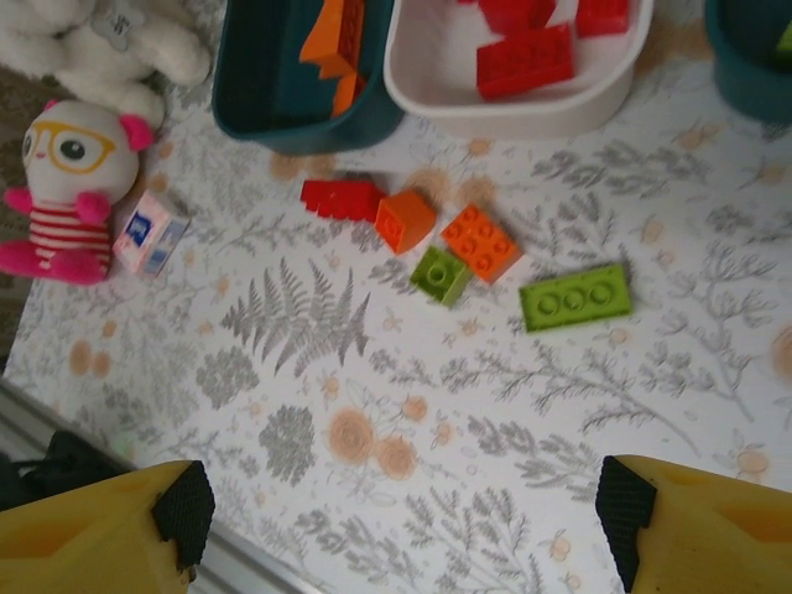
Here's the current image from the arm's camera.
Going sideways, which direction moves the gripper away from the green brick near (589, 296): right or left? left
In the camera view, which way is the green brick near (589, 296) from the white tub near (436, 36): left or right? right
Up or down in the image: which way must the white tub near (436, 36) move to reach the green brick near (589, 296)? down
